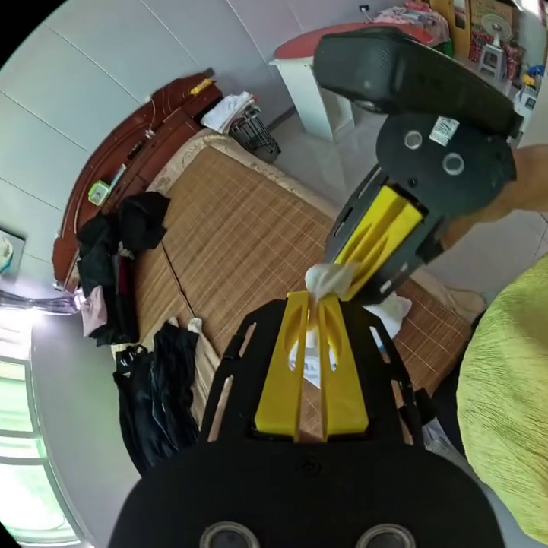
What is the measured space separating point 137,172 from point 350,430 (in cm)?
226.4

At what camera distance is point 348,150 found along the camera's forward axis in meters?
1.72

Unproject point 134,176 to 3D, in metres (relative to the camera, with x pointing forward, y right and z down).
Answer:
(1.651, -1.288, -0.895)

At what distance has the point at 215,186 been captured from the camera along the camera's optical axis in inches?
54.31

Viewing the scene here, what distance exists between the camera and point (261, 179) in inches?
46.48

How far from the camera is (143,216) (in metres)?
1.50

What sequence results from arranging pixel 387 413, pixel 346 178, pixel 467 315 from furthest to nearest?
1. pixel 346 178
2. pixel 467 315
3. pixel 387 413

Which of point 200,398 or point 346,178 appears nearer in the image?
point 200,398

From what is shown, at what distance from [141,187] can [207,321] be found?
1.54 metres

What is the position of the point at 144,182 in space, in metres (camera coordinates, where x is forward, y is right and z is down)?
(1.714, -1.206, -0.845)

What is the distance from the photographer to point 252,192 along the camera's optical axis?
117.6 cm

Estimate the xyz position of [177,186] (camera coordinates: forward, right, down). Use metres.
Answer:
(1.672, -0.827, -0.741)

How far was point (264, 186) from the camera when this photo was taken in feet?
3.76

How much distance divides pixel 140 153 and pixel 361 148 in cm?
195.6

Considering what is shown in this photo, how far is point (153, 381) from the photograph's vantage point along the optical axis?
950mm

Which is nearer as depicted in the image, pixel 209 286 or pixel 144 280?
pixel 209 286

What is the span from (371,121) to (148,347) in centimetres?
273.0

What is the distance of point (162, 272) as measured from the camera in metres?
1.36

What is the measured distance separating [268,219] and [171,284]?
72.3 cm

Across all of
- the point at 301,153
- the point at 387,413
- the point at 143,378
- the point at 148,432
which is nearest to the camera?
the point at 387,413

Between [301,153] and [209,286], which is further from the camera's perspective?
[301,153]

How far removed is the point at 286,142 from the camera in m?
2.11

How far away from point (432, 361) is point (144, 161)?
239.1 centimetres
